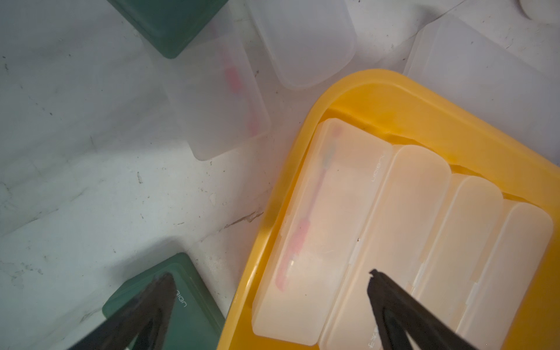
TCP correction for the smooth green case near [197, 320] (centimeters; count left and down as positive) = 6.9, 9.7
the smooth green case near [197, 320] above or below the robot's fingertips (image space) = below
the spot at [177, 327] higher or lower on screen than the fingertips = lower
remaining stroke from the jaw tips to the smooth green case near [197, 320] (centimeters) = 3.6
